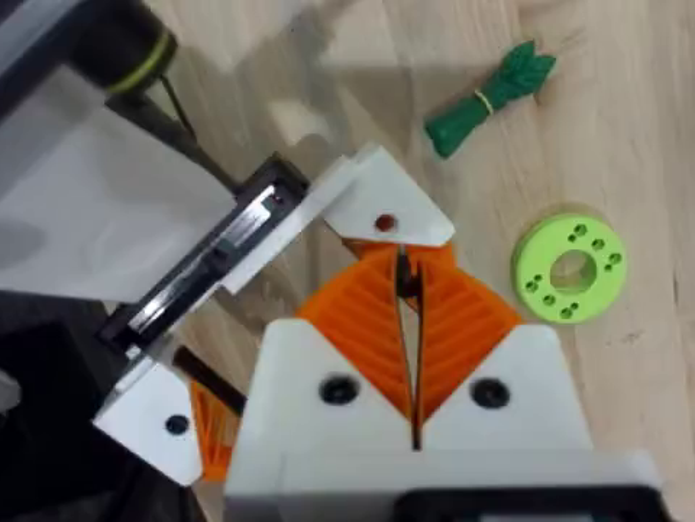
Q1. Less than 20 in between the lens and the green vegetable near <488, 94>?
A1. Yep

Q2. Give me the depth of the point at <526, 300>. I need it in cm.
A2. 41.3

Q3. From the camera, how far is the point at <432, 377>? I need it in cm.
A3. 15.0

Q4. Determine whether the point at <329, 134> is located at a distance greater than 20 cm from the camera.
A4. Yep

